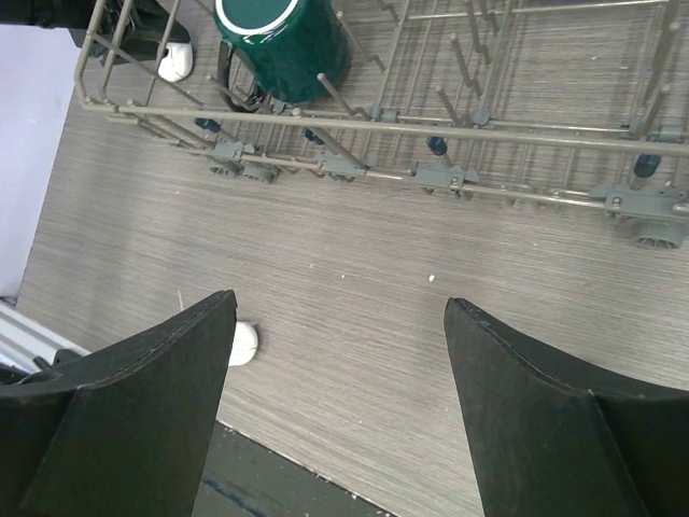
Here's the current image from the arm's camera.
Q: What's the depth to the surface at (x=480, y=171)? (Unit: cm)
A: Close to 33.4 centimetres.
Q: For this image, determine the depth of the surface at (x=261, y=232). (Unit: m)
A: 0.424 metres from the camera.
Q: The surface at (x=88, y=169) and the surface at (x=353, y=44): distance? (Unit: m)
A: approx 0.400 metres
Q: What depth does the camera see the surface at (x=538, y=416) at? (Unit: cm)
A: Its depth is about 7.9 centimetres.
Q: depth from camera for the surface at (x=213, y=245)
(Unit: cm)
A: Its depth is about 45.0 centimetres.
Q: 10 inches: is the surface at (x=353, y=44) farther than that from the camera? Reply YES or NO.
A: YES
